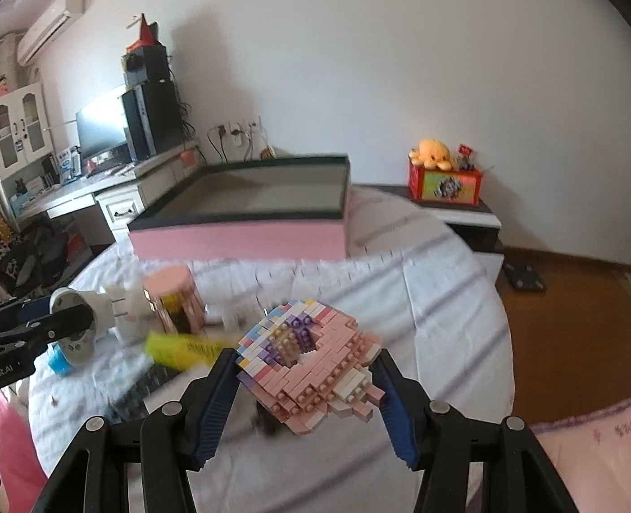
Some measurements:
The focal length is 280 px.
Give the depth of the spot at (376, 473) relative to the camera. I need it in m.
0.116 metres

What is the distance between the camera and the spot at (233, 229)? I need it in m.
0.287 metres

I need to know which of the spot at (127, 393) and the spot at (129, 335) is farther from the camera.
the spot at (129, 335)

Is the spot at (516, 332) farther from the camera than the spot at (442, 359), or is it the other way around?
the spot at (516, 332)

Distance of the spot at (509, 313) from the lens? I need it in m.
1.088 metres

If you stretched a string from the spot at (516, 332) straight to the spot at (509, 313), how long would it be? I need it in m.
0.118 metres

